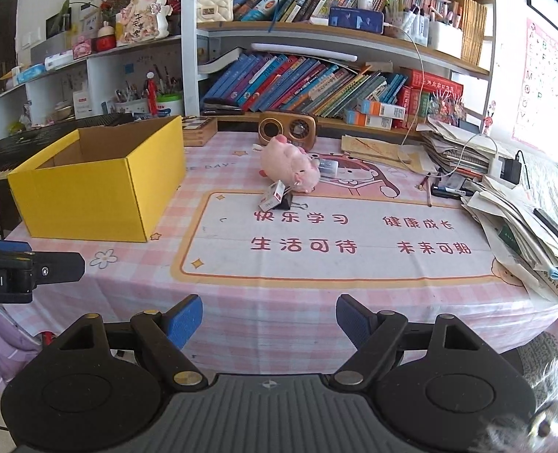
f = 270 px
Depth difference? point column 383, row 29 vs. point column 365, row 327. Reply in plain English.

Around 48.0 cm, I think.

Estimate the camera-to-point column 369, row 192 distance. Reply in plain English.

I'd estimate 47.9 cm.

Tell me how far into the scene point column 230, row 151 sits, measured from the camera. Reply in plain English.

Close to 61.2 cm.

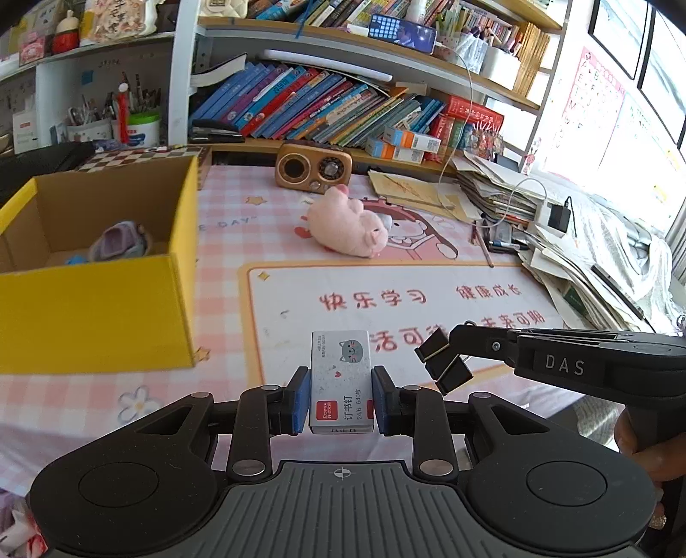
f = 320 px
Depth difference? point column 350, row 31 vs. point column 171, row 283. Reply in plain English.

Around 32.0 cm, I think.

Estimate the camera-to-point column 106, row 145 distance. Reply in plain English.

I'd estimate 57.1 cm.

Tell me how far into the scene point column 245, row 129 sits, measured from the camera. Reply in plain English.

Close to 65.6 cm.

